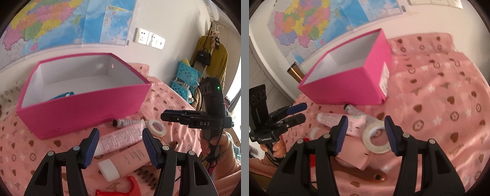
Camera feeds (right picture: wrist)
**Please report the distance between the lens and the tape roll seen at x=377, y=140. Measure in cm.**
15.5 cm

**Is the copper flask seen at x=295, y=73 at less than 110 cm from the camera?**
Yes

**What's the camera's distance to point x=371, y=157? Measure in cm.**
13.2 cm

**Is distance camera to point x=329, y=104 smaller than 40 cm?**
Yes

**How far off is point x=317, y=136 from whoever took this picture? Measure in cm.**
18.2 cm

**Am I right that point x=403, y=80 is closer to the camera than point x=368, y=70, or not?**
No

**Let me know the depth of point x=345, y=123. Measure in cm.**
10.0 cm

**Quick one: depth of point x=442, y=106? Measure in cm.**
13.1 cm

